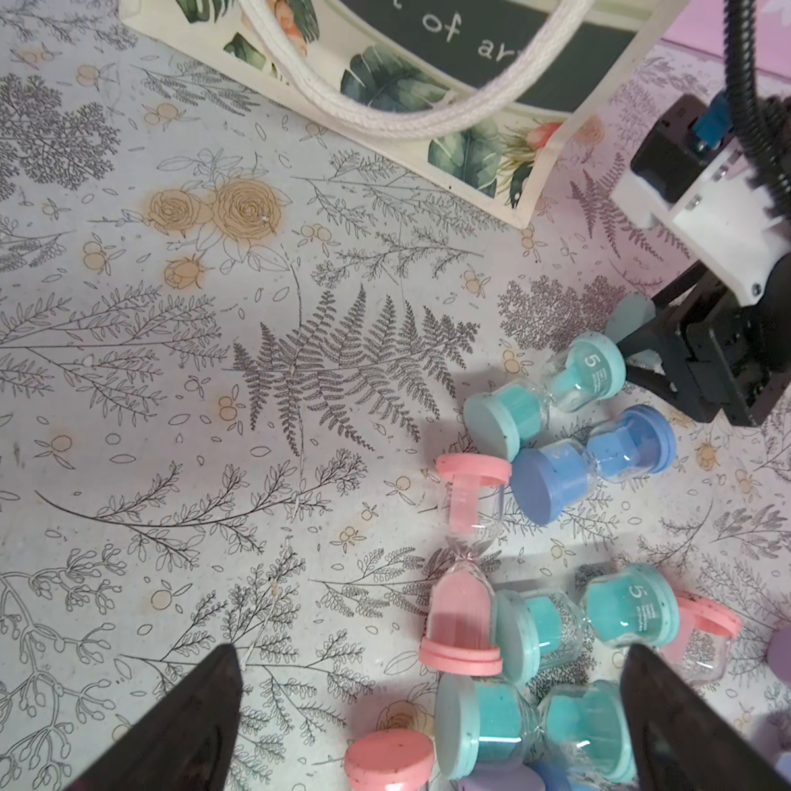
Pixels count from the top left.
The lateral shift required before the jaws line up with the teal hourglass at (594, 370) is 9.4 cm to the right.
